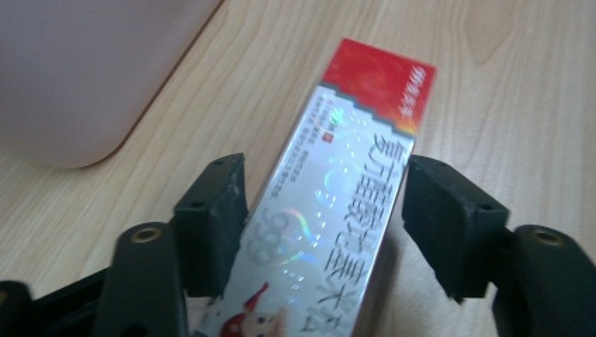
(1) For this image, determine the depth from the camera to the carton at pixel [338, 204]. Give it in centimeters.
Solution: 9.5 centimetres
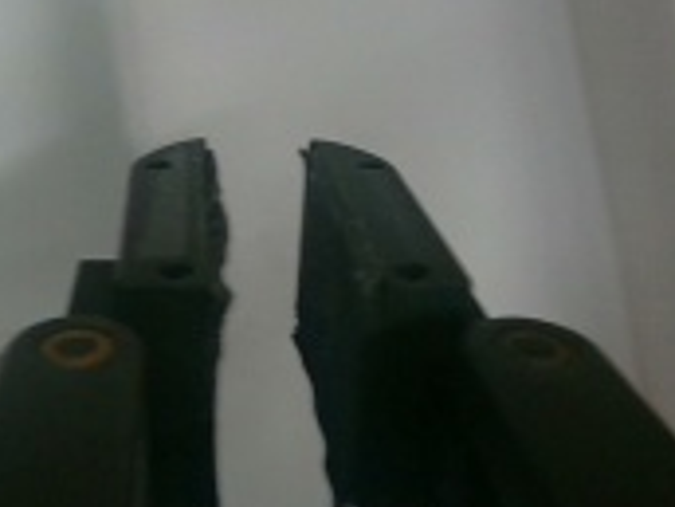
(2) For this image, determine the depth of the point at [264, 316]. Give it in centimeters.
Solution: 13.8 centimetres
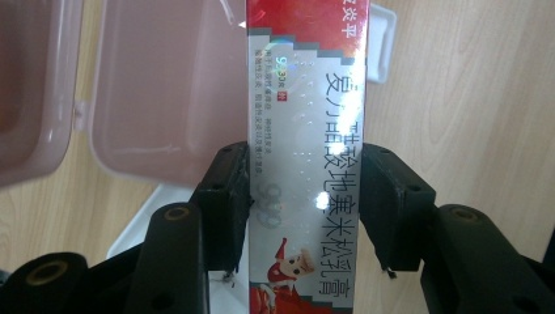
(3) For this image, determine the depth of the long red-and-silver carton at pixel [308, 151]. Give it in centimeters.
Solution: 9.6 centimetres
